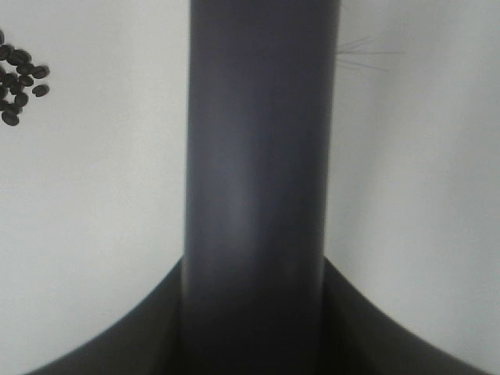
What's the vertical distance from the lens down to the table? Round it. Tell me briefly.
The lens's height over the table is 27 centimeters.
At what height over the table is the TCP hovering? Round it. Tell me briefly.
The tool tip's height over the table is 16 centimeters.
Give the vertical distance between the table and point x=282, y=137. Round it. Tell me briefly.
Point x=282, y=137 is 19 centimeters above the table.
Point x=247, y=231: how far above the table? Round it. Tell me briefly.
Point x=247, y=231 is 19 centimeters above the table.
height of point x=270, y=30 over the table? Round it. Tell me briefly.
Point x=270, y=30 is 18 centimeters above the table.
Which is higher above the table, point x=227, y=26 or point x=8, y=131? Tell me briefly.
The one that's higher is point x=227, y=26.
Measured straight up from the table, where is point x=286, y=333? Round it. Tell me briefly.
Measured up from the table, point x=286, y=333 is at 19 centimeters.
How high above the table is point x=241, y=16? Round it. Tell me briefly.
Relative to the table, the height of point x=241, y=16 is 18 centimeters.
